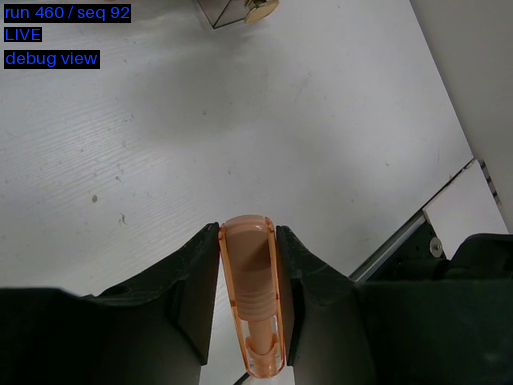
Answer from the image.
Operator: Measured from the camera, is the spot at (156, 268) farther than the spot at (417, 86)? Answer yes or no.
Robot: no
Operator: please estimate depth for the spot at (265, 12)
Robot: approximately 32.2 cm
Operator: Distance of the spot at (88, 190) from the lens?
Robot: approximately 25.4 cm
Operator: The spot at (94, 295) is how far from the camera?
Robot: approximately 24.6 cm
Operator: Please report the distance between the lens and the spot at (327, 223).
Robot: approximately 37.2 cm
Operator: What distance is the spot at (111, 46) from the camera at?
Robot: approximately 27.7 cm
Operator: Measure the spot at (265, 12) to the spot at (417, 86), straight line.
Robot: approximately 30.3 cm
